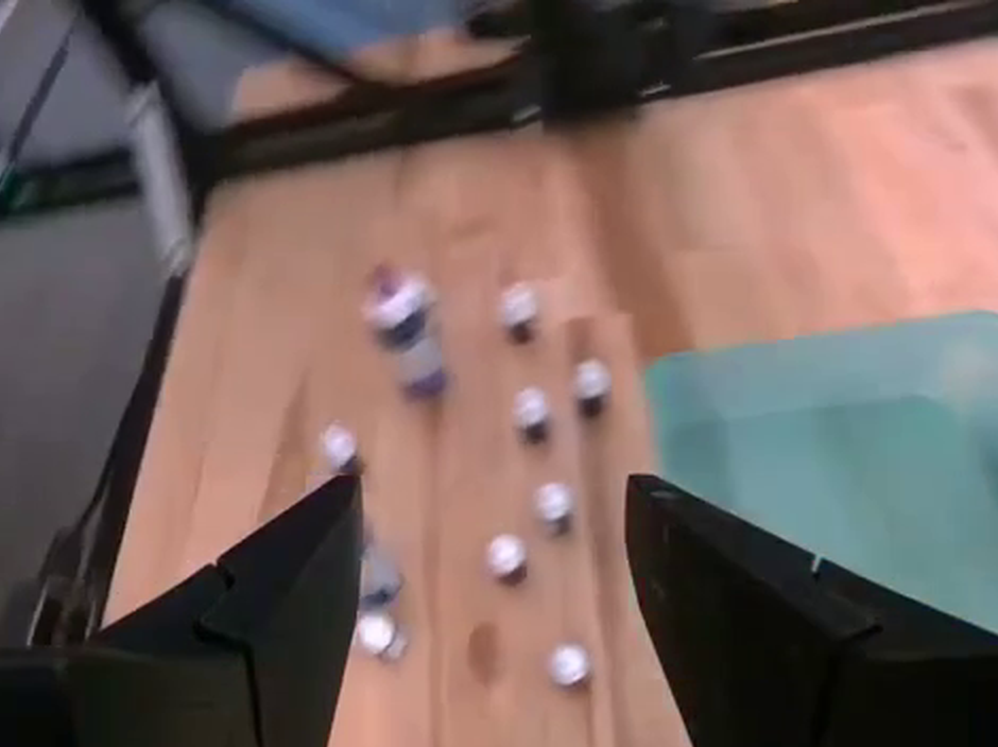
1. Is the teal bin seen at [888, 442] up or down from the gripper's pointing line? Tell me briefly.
You'd move down.
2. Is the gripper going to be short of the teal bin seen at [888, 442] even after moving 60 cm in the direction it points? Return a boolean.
false
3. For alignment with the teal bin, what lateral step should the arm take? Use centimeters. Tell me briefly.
Looks like 24.7 cm to the right.
